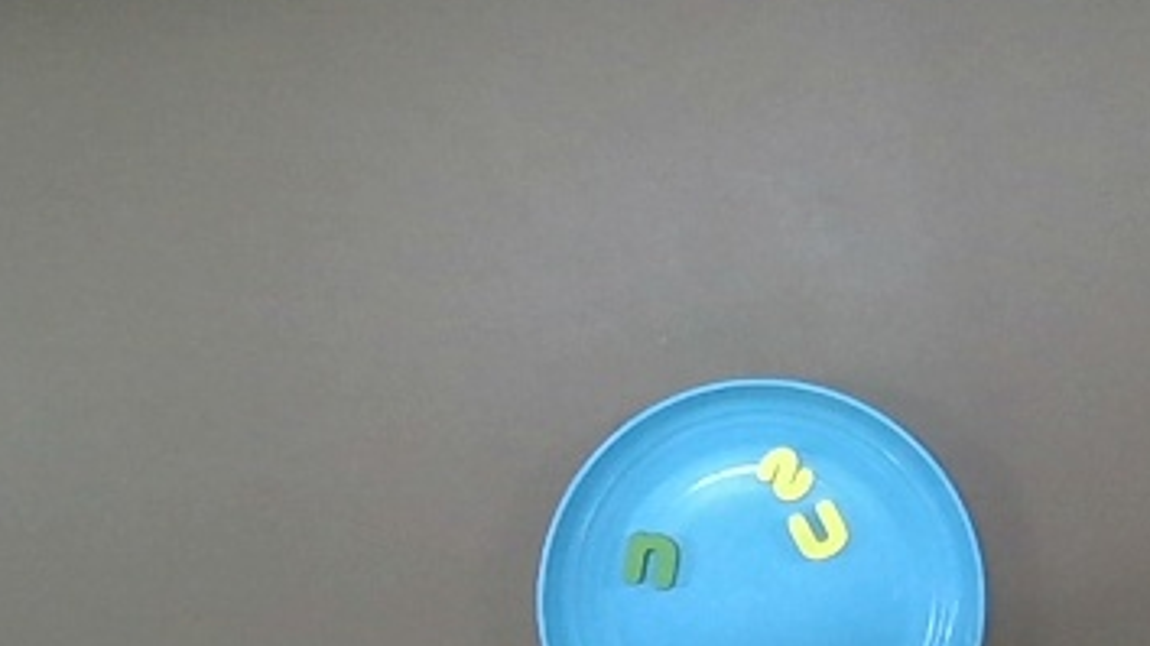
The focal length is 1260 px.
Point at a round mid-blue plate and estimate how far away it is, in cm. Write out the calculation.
Location: (761, 605)
Endpoints: (537, 602), (982, 602)
Apparent span = 982 - 537 = 445 px
Actual span ≈ 19.7 cm
Distance from the camera = focal length * actual span / apparent span = 1260 * 19.7 / 445 = 55.8 cm
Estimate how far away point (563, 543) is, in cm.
56.0
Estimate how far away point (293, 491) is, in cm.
58.1
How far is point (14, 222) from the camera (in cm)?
58.0
